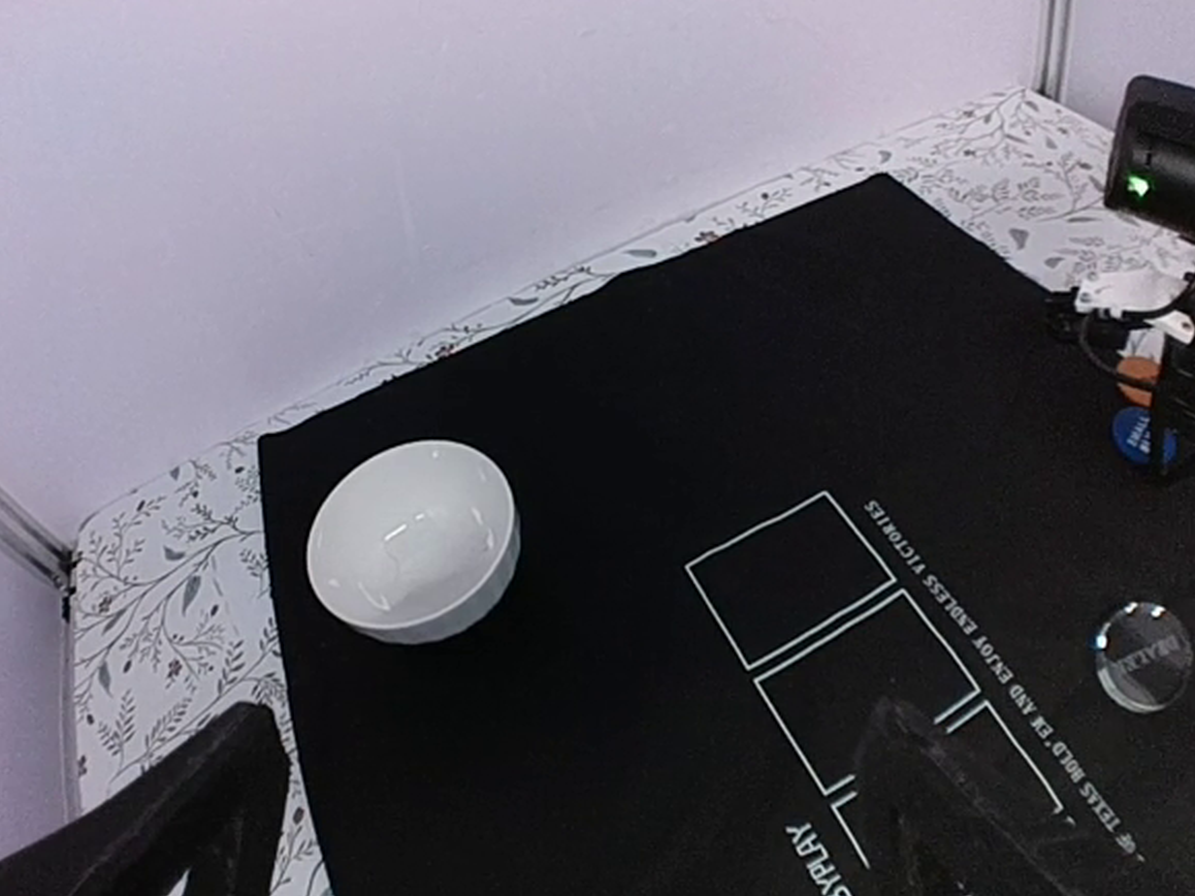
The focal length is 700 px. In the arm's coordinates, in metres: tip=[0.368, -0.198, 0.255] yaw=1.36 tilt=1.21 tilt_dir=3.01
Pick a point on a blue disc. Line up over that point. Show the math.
Blue disc: pixel (1132, 428)
Spot straight below the gripper: (669, 870)
Gap right in the picture ~ 0.324 m
Gap up in the picture ~ 0.201 m
Picture right, in the arm's axes = (cos(yaw), sin(yaw)) = (cos(1.36), sin(1.36)) = (0.209, 0.978)
Picture up, in the arm's axes = (-sin(yaw), cos(yaw)) = (-0.978, 0.209)
Move = gap right * picture right + gap up * picture up = 0.324 * (0.209, 0.978) + 0.201 * (-0.978, 0.209) = (-0.129, 0.359) m
New position = tip + move = (0.368, -0.198) + (-0.129, 0.359) = (0.239, 0.161) m
Length of the move = sqrt((-0.129)**2 + 0.359**2) = 0.381 m
Lined up already (within 0.02 m)? 0.381 >= 0.02, so no
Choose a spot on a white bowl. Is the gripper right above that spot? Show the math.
White bowl: pixel (415, 537)
Spot straight below the gripper: (669, 870)
Gap right in the picture ~ -0.135 m
Gap up in the picture ~ 0.187 m
Picture right, in the arm's axes = (cos(yaw), sin(yaw)) = (cos(1.36), sin(1.36)) = (0.209, 0.978)
Picture up, in the arm's axes = (-sin(yaw), cos(yaw)) = (-0.978, 0.209)
Move = gap right * picture right + gap up * picture up = -0.135 * (0.209, 0.978) + 0.187 * (-0.978, 0.209) = (-0.211, -0.093) m
New position = tip + move = (0.368, -0.198) + (-0.211, -0.093) = (0.157, -0.291) m
Length of the move = sqrt((-0.211)**2 + (-0.093)**2) = 0.231 m
Lined up (within 0.02 m)? 0.231 >= 0.02, so no
